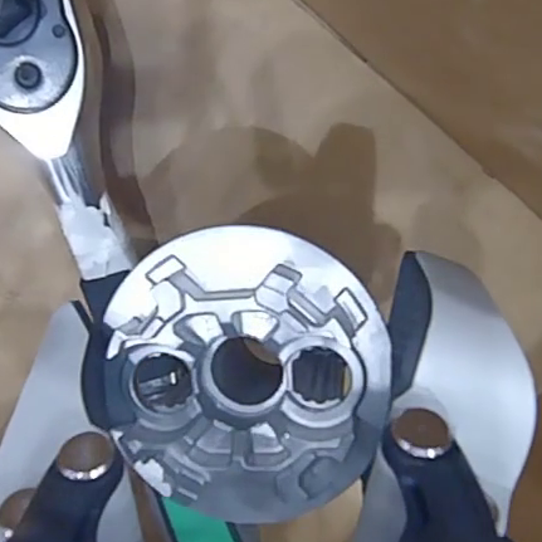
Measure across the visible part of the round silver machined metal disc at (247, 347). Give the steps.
Real size ≈ 5.2 cm
Edge pixels: (243, 226), (254, 522)
Apparent size = √((254 - 243)² + (522 - 226)²) = 296 px
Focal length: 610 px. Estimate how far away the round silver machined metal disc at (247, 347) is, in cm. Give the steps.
Distance = focal length × real size / apparent size = 610 × 5.2 / 296 = 10.7 cm
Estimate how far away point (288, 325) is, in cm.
10.4
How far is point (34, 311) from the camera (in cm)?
17.9
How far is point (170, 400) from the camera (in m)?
0.11
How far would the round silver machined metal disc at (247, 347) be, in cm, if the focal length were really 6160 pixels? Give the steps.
Distance = focal length × real size / apparent size = 6160 × 5.2 / 296 = 108.2 cm
